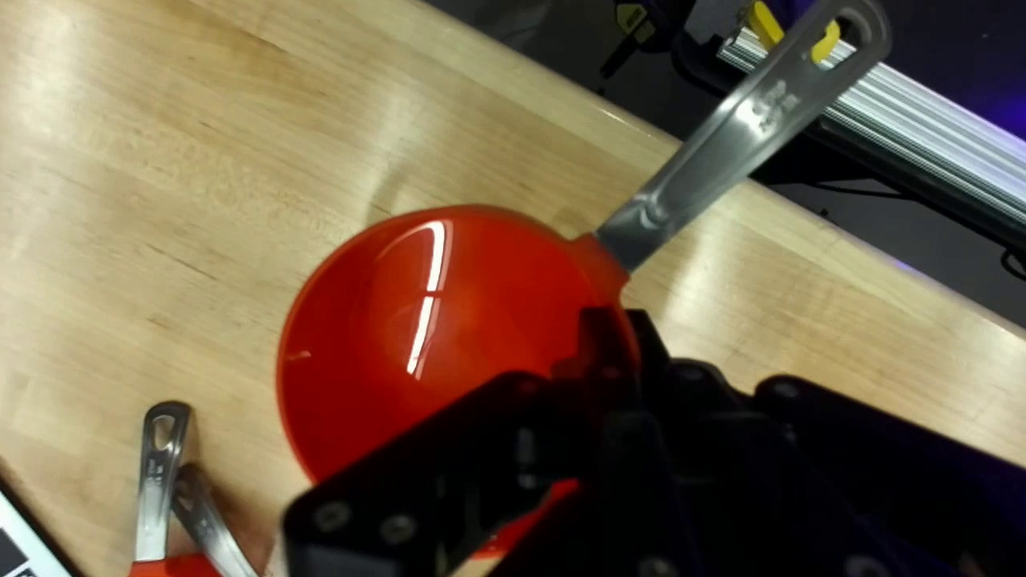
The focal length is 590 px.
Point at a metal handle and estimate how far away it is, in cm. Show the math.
Pixel: (745, 132)
Edge pixels: (719, 105), (771, 155)
Size in pixels = √((771 − 719)² + (155 − 105)²) = 72 px
Real size ≈ 1.8 cm
Distance from the camera = focal length × real size ÷ size in pixels = 590 × 1.8 ÷ 72 = 14.8 cm
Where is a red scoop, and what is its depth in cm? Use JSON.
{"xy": [437, 320], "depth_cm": 18.0}
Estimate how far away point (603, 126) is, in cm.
26.2
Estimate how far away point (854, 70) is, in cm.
13.3
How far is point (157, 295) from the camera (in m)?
0.269
